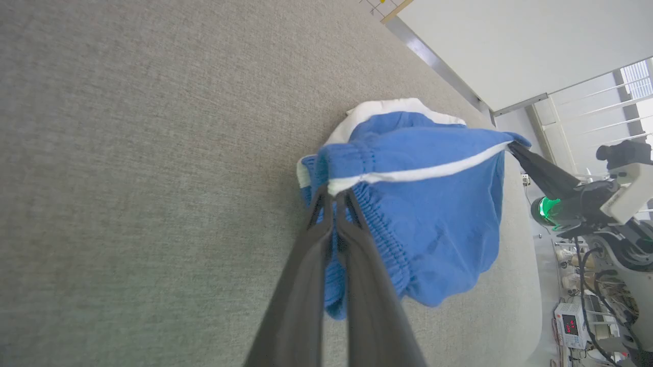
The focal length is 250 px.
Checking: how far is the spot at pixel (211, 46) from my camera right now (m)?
0.143 m.
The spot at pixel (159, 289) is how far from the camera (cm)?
10.7 cm.
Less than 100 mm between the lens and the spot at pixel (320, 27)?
No.
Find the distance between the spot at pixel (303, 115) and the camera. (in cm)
17.4 cm.
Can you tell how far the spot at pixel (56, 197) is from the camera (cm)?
9.2 cm.
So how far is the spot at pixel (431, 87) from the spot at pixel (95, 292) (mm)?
380 mm.
